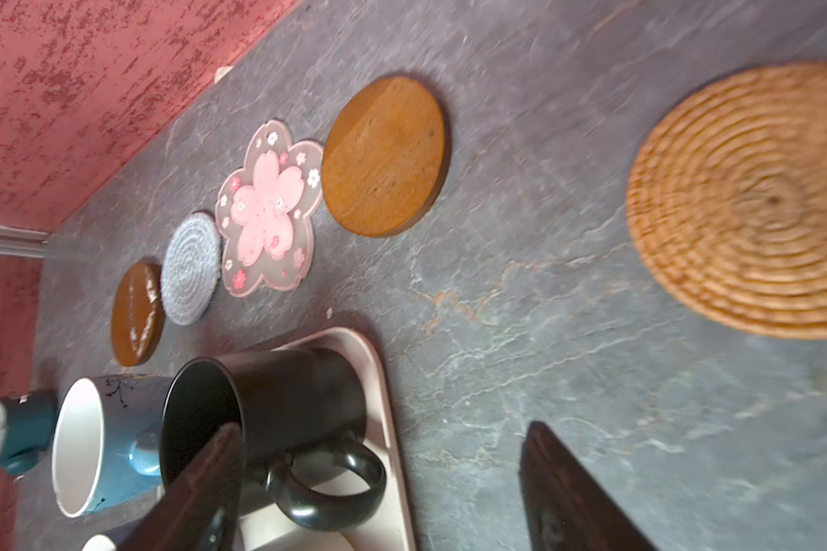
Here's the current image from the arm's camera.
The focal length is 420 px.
Is 72 mm more than the distance from the fingertips to the black mug at (276, 405)? Yes or no?
no
How do I reposition the tool tip sideways and up or down so it's aimed at the wicker coaster at (805, 202) (millimetres)?
right: 171 mm, up: 16 mm
How far forward of the tool tip is the wicker coaster at (805, 202), along the tool axis (millimetres)?
92 mm
